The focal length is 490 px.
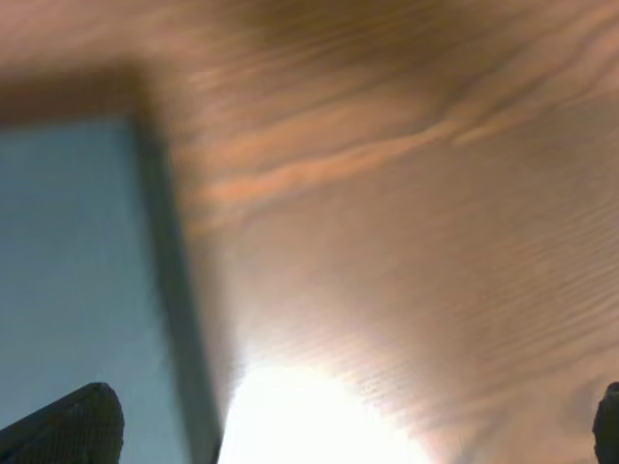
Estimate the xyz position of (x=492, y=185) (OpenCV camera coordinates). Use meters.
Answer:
(0.118, -0.030, 0.305)

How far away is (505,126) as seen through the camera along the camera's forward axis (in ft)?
1.00

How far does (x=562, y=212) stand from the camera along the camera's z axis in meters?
0.31

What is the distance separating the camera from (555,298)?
1.010ft

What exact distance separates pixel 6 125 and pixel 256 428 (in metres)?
0.23

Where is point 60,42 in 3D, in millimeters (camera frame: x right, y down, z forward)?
(-140, -107, 291)

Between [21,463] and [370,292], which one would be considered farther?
[370,292]

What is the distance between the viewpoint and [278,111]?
0.30m

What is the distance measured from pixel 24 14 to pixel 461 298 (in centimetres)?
30.5

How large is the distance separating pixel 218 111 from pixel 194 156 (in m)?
0.03

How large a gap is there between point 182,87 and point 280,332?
156mm

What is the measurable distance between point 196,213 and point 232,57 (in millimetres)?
95

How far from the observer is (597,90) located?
1.009ft

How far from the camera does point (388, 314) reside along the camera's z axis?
11.91 inches

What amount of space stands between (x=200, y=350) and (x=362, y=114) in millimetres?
173

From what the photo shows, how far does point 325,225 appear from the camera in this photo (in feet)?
0.98

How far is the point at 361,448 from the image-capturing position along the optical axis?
0.30 m

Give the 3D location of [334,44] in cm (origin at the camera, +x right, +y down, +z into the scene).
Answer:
(1.6, -11.4, 29.9)

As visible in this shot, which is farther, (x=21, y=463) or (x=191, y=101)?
(x=191, y=101)

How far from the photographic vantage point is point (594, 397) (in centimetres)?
31.0
